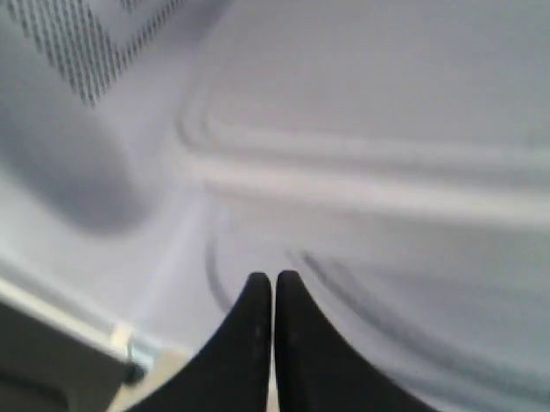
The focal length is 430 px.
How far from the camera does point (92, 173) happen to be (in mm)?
175

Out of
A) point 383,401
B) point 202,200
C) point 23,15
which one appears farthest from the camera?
point 202,200

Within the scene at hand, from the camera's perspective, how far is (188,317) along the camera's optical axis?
0.614 ft

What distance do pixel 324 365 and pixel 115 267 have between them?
13.4cm

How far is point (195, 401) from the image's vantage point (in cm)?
6.3

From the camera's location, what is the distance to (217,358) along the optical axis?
0.076m

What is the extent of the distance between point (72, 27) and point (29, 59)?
0.024 m

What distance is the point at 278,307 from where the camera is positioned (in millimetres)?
99

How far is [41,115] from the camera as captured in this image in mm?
157

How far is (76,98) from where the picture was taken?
0.170 metres

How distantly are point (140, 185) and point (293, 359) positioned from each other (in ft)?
0.456

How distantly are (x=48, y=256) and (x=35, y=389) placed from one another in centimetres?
5.7

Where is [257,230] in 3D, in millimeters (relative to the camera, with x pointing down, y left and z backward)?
(11, 8, -192)

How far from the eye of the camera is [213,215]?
0.676 feet

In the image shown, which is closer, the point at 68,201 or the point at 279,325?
the point at 279,325

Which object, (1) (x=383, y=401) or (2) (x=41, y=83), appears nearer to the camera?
(1) (x=383, y=401)

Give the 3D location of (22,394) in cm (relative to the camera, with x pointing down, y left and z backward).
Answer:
(7.2, 9.6, -16.8)

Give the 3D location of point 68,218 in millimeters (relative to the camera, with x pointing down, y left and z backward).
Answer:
(5, 78, -166)

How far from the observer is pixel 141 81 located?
0.197 meters

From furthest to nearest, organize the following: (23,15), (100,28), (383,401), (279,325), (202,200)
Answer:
(202,200)
(100,28)
(23,15)
(279,325)
(383,401)

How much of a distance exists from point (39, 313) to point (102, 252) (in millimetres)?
31

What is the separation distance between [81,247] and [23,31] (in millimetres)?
81

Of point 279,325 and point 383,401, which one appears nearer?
point 383,401
